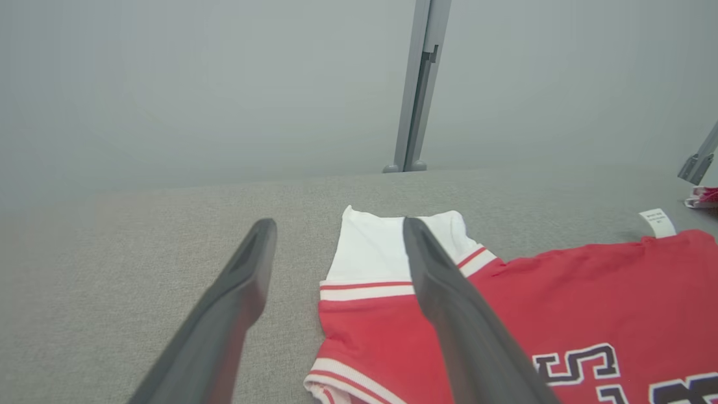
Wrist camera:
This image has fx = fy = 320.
please estimate depth for the spot at pixel (485,206)
377mm
What is the distance between the camera and the spot at pixel (533,156)?
861mm
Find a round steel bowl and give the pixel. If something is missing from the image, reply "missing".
missing
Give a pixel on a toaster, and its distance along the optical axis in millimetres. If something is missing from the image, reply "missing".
missing
